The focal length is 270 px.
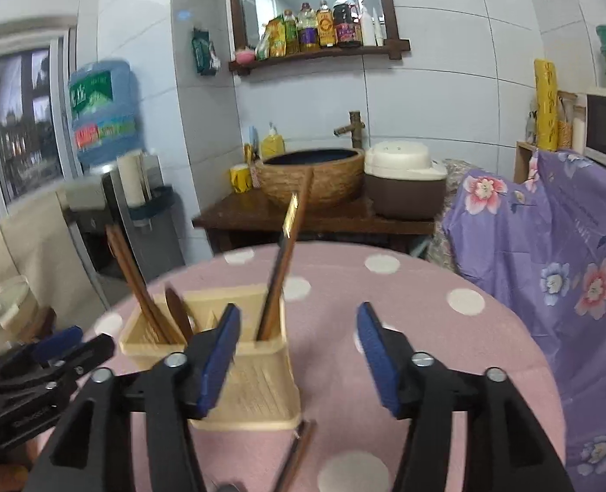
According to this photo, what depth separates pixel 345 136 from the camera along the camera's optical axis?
1.050 metres

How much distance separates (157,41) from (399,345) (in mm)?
1093

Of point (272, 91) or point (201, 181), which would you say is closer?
point (201, 181)

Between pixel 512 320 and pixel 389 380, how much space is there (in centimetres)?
40.5

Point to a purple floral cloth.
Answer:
[558, 264]

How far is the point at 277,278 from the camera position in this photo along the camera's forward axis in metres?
0.219

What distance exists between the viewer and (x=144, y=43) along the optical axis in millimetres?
644

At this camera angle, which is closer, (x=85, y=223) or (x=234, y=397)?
(x=234, y=397)

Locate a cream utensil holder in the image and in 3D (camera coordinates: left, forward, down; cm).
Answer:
[255, 389], at (4.0, 20.2, 12.3)

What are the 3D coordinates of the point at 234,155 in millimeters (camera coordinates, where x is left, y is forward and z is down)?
(306, 1125, -405)

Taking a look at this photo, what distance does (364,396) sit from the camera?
0.274 meters

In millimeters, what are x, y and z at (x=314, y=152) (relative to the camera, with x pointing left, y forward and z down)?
(-48, 1037, -380)

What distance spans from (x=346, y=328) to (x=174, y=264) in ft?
2.919

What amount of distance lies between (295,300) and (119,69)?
3.157 feet

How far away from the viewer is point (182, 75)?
72.4 centimetres

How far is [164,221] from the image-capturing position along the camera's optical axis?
3.112ft

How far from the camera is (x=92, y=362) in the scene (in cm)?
11.5

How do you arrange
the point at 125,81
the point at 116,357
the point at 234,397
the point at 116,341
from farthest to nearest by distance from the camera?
the point at 125,81 > the point at 116,341 > the point at 116,357 > the point at 234,397

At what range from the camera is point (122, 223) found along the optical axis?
0.741m
